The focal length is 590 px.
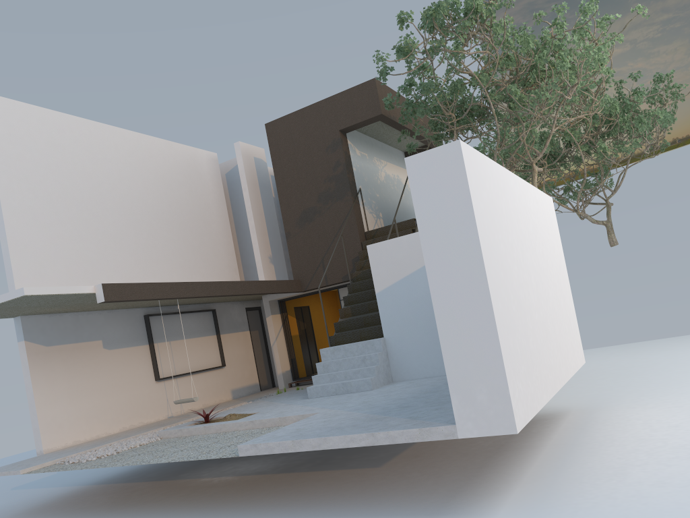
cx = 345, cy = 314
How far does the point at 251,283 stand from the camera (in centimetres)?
1132

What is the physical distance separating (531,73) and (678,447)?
617cm

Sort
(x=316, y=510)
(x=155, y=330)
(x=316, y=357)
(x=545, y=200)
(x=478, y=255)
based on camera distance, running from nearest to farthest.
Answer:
(x=478, y=255) → (x=316, y=510) → (x=545, y=200) → (x=155, y=330) → (x=316, y=357)

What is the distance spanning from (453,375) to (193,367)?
850 cm

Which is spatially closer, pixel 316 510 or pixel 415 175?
pixel 415 175

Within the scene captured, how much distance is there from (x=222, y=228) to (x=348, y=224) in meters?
3.44

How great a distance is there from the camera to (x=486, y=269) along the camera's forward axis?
4700 mm

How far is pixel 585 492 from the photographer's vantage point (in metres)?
4.91

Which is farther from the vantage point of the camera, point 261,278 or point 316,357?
point 316,357

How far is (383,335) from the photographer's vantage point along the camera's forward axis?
9.79m

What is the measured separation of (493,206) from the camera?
5.29 metres

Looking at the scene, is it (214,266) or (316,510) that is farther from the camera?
(214,266)

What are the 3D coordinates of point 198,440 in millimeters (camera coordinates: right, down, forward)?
(-1936, 1647, 7857)

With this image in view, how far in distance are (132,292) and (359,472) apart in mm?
4337

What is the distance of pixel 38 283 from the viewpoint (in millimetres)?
9672

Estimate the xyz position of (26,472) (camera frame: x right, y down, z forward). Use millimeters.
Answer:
(-4204, 2074, 7856)

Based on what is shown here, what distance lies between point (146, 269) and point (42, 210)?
7.43ft

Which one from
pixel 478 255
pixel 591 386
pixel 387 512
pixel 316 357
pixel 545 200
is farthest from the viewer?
pixel 316 357

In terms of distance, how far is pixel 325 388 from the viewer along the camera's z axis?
366 inches

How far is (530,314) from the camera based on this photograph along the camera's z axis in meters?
5.81

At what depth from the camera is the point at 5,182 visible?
9483 mm

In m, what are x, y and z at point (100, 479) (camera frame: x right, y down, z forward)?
(-4.16, 2.80, 10.11)

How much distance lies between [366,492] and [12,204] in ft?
24.3
